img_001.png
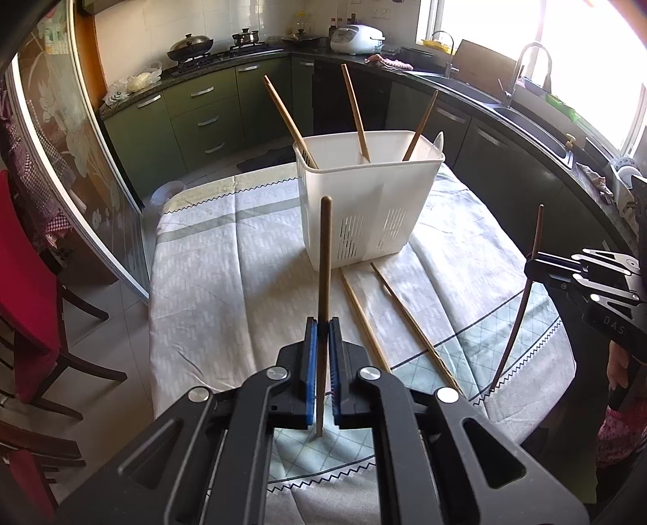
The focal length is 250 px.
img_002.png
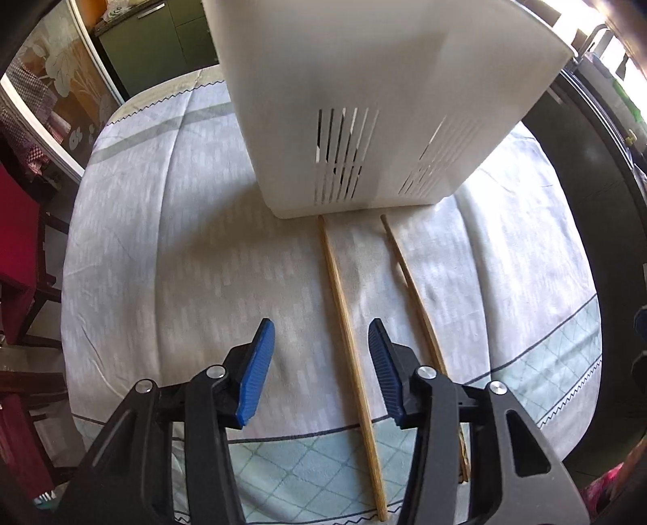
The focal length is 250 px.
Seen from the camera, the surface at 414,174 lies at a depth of 129 mm.
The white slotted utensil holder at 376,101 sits 74 mm from the camera.
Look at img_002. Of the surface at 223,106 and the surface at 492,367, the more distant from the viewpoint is the surface at 223,106.
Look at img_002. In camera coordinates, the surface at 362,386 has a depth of 138 mm.
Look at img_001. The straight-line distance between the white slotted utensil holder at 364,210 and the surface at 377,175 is 44 mm.
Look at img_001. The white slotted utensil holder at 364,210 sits 240 mm from the camera.
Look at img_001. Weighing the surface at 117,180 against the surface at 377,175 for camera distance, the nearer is the surface at 377,175.
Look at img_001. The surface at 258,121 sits 1525 mm from the camera.
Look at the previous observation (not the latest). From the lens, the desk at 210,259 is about 329 mm away.
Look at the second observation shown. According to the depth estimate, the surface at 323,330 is 150 mm from the camera.
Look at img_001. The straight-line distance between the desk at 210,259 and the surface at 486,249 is 433 mm.
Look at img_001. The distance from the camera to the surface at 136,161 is 1157 mm.
